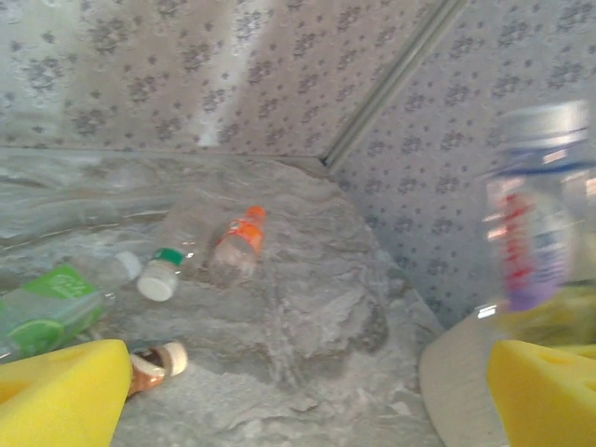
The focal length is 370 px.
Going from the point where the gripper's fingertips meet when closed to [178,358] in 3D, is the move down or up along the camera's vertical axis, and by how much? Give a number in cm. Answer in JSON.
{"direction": "down", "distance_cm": 10.0}

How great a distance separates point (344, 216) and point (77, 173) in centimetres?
47.8

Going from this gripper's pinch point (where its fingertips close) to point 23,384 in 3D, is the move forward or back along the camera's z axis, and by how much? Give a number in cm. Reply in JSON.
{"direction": "back", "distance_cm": 2.3}

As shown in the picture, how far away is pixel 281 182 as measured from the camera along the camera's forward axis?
71.9 centimetres

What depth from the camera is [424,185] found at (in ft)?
2.529

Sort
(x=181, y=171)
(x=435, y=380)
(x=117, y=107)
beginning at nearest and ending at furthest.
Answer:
(x=117, y=107) < (x=435, y=380) < (x=181, y=171)

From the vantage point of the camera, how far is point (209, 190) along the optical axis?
23.41 inches

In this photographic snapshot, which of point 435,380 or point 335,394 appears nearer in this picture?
point 335,394

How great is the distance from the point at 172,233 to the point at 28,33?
0.849 ft

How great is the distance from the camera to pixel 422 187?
77.5cm

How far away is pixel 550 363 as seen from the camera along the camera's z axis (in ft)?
0.246

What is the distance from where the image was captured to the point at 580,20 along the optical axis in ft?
1.849

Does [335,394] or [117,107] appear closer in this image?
[335,394]

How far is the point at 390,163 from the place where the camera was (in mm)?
819

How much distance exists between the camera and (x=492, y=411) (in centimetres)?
46.4

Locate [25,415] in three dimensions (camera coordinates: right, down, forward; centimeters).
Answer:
(-4.7, 3.3, 6.2)

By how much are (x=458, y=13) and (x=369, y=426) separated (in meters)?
0.721

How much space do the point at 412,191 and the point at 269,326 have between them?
0.463 meters

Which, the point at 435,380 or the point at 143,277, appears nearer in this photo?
the point at 143,277

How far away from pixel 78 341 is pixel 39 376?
0.341 meters

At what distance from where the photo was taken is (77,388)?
7.5cm

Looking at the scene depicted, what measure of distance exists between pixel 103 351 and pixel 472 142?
0.738 m

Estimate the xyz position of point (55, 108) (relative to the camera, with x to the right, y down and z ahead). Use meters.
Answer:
(-0.316, -0.148, 0.462)

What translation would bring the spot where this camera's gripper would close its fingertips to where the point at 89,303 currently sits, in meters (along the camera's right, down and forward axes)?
(-0.197, 0.038, 0.240)

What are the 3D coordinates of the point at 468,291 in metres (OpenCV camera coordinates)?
(0.334, 0.134, 0.729)

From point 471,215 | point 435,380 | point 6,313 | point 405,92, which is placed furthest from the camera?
point 405,92

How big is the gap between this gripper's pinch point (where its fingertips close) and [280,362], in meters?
0.395
